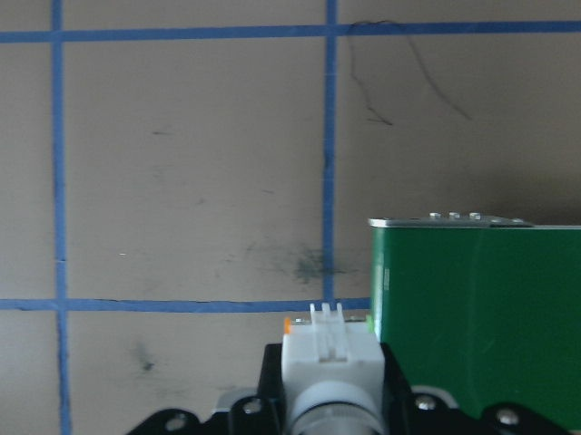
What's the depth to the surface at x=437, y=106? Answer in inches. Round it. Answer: approx. 14 inches
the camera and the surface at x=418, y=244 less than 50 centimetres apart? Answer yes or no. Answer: yes
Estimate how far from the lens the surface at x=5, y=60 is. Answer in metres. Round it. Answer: approx. 0.37 metres
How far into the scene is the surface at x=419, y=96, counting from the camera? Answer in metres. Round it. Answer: approx. 0.36 metres
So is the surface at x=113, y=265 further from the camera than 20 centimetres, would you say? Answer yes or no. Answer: yes
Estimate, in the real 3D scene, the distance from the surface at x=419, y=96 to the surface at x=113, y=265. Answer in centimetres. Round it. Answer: approx. 31 centimetres
